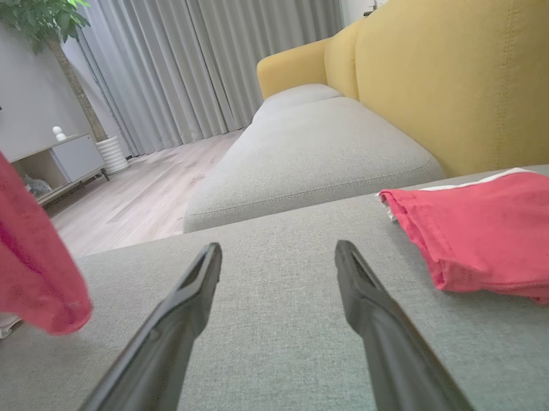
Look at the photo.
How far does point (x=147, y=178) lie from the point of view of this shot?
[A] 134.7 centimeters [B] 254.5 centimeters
[B] 254.5 centimeters

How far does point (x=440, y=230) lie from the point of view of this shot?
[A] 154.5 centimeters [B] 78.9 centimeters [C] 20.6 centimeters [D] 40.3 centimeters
[C] 20.6 centimeters

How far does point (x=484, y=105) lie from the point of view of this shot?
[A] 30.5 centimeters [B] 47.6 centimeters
[B] 47.6 centimeters

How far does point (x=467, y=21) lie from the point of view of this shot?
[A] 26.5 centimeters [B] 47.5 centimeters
[B] 47.5 centimeters

